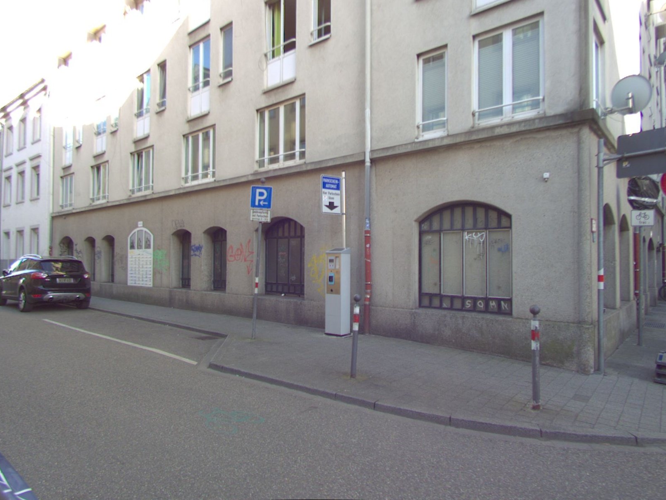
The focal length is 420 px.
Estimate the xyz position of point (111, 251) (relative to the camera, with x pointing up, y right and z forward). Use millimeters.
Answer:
(-73, -8837, 16285)

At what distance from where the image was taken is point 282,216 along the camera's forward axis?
9.88m

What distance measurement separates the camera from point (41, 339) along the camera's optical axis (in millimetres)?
7846

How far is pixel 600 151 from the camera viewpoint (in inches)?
238

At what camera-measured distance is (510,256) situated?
22.7 feet

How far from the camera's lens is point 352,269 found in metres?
8.31

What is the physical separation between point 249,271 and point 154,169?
226 inches

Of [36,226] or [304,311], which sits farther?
[36,226]

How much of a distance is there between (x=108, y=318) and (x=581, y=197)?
1123cm

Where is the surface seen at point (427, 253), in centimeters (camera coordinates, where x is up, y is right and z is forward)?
(-5, 176, 781)

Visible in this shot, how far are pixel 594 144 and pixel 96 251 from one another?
54.7ft

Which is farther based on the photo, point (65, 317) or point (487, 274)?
point (65, 317)

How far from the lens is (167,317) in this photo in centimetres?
1117

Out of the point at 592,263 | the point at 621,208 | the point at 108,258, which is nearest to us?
the point at 592,263

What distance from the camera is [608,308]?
236 inches

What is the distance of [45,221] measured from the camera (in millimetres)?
19752

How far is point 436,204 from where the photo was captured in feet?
24.5

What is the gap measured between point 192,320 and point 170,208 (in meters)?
4.14

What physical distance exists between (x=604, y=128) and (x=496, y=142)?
1.54 m

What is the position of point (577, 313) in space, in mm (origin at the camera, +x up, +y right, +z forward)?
(-892, 3509, 6096)

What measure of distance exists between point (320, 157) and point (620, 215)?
19.8ft

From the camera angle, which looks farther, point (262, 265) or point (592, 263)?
point (262, 265)

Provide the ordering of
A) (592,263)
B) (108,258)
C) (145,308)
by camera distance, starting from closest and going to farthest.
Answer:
1. (592,263)
2. (145,308)
3. (108,258)
